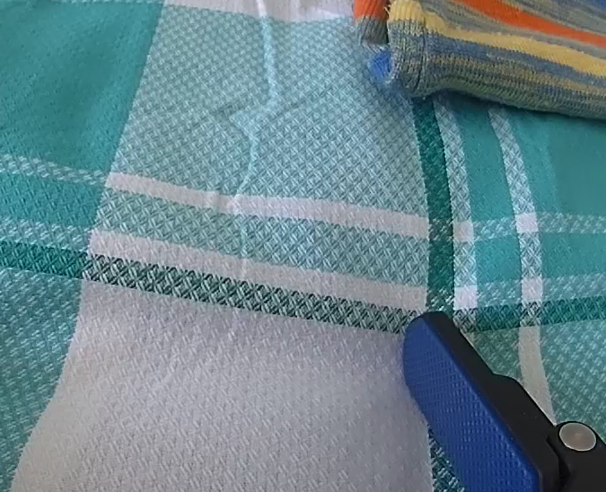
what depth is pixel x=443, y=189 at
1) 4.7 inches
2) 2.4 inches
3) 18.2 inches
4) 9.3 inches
1)

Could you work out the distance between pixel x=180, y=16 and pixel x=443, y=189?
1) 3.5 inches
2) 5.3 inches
1)

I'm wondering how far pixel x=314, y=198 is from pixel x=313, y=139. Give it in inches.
0.7 inches

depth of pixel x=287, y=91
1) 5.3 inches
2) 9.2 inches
1)

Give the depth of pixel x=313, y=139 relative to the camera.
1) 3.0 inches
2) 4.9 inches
2)

